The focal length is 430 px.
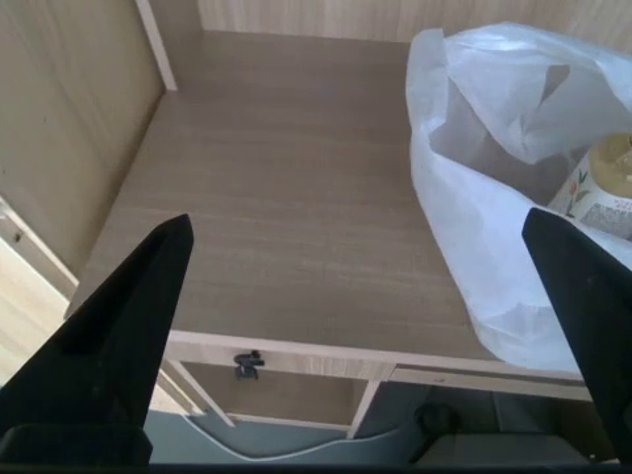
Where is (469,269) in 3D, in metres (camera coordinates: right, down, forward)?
(0.110, 0.024, 0.312)

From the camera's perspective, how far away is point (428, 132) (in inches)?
12.16

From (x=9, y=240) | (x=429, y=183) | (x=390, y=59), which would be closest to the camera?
(x=429, y=183)

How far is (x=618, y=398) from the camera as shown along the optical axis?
9.0 centimetres

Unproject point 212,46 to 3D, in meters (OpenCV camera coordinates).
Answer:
(-0.148, -0.273, 0.630)

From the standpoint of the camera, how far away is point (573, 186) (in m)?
0.375

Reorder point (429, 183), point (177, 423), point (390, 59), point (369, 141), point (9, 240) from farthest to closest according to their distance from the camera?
point (177, 423)
point (390, 59)
point (369, 141)
point (9, 240)
point (429, 183)

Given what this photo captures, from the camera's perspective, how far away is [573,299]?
0.105 m

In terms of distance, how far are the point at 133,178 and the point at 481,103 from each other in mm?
383

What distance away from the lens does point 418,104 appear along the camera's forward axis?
0.321 m

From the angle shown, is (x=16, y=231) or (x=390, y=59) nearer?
(x=16, y=231)

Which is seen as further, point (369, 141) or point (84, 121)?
point (369, 141)

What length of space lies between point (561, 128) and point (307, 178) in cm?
26.6

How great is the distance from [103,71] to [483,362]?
47.4 centimetres

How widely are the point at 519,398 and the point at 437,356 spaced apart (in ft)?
2.668

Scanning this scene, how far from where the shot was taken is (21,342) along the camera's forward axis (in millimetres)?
624

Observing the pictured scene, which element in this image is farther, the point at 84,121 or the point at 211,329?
the point at 84,121

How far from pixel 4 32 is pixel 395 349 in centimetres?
40.3

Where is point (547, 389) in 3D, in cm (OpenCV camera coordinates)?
(26.3, 17.3, 49.0)

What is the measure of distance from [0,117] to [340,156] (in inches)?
12.87

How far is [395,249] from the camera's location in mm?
446

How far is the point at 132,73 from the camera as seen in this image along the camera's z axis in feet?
1.664

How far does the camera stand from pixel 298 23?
0.632 meters
